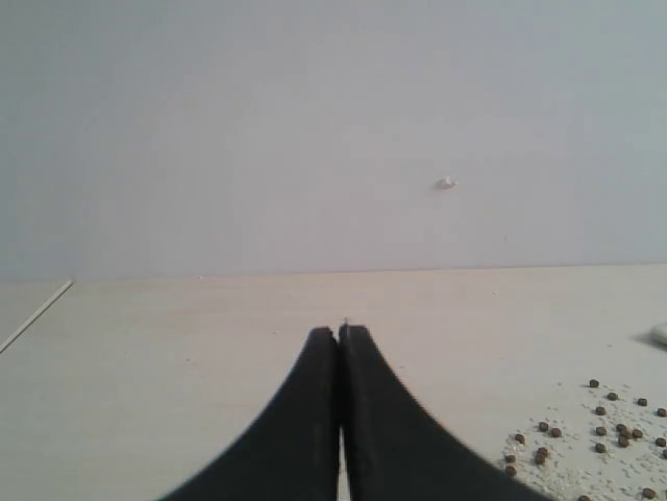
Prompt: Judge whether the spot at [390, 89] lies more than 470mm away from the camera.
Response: yes

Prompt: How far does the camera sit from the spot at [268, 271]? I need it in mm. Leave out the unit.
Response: 717

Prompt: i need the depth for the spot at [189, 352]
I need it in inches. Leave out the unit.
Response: 21.5

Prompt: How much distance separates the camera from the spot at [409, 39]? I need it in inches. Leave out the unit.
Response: 23.3

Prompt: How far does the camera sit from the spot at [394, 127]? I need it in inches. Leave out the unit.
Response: 25.0

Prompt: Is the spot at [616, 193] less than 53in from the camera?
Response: yes

